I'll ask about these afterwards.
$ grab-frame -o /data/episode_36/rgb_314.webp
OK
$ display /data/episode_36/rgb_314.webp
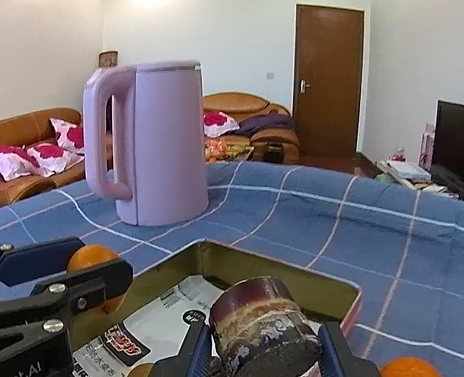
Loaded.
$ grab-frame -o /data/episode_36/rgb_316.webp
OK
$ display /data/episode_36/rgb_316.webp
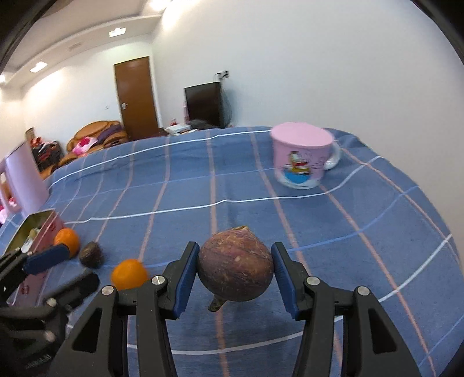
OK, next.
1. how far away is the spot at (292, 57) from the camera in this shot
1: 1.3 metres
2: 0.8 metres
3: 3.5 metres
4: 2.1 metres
2
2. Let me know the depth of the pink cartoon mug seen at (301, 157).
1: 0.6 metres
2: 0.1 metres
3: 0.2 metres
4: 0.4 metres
3
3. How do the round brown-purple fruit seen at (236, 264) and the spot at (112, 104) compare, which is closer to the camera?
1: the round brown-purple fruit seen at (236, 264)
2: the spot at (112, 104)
1
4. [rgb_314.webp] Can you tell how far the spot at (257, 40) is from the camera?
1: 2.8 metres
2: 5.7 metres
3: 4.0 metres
3
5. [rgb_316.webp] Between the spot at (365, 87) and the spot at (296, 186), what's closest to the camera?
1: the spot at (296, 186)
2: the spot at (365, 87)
1
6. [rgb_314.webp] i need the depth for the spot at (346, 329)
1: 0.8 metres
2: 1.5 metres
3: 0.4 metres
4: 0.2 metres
4
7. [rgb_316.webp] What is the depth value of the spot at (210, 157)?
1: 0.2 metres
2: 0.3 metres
2
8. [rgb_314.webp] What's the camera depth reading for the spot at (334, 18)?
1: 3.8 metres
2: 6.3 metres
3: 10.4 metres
1
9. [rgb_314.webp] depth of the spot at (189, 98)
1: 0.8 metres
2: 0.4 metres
2
